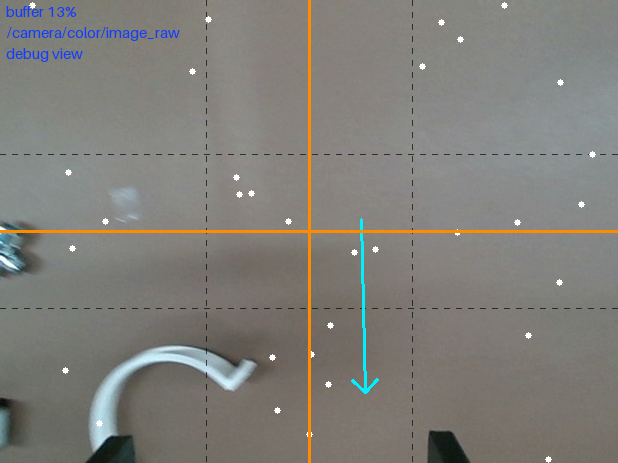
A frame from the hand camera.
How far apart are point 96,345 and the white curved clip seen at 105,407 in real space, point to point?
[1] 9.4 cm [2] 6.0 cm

2

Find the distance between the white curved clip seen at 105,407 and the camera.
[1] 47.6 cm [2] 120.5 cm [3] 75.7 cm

1

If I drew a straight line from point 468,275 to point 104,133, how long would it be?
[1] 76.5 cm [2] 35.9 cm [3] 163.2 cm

2

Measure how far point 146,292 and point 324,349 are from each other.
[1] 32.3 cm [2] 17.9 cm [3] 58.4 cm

2

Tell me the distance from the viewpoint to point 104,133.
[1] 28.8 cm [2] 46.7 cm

2

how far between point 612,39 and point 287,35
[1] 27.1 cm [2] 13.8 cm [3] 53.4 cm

1

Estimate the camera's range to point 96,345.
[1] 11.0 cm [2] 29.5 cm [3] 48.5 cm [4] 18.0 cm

3

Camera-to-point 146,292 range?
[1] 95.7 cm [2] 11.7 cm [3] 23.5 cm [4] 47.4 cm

4

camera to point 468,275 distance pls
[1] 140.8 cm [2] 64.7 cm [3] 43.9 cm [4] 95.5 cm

3

